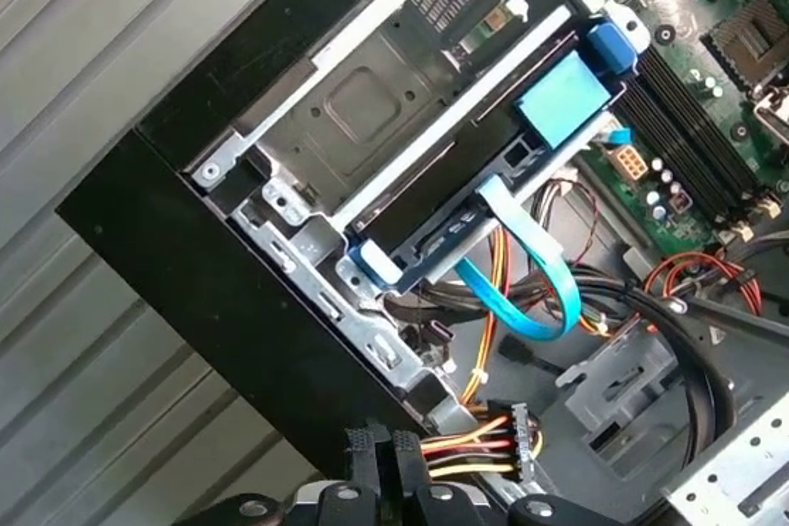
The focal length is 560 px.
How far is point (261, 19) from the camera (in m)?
0.164
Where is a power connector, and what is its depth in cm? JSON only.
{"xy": [507, 435], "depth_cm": 18.2}
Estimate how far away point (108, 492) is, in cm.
36.4
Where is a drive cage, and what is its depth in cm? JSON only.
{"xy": [367, 119], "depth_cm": 34.0}
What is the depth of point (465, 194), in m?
0.194
